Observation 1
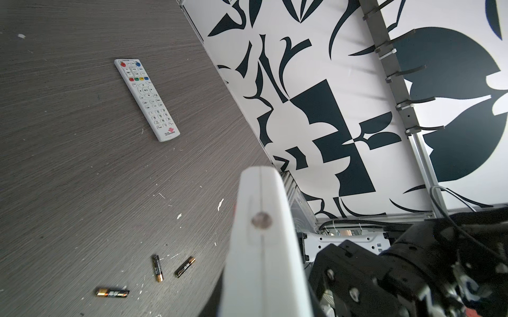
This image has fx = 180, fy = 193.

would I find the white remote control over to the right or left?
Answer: left
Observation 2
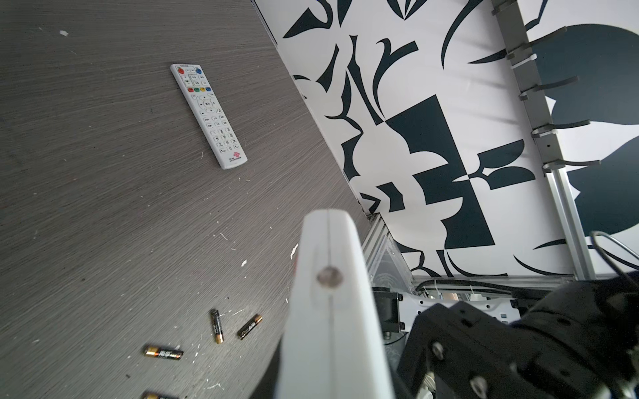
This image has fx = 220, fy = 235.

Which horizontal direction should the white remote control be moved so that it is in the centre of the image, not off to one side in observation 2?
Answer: right
